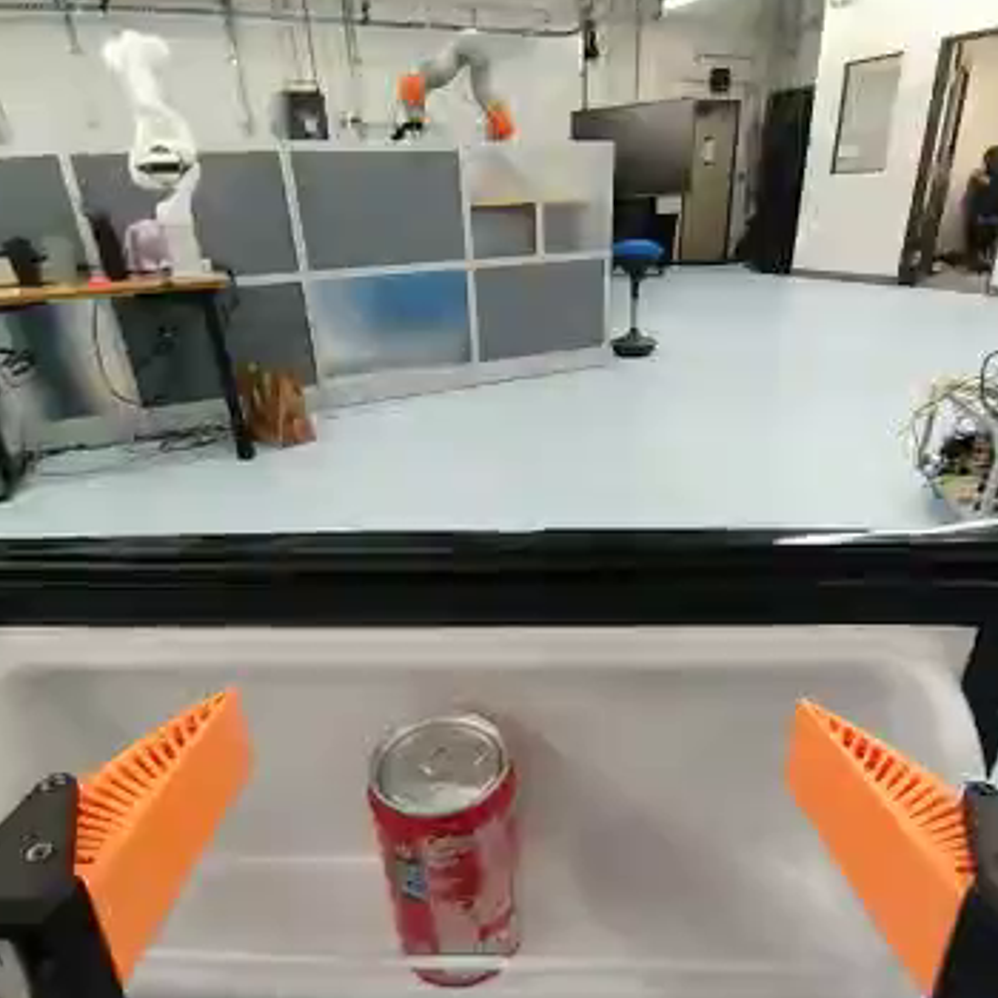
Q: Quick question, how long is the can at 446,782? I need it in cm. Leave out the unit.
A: 9.1
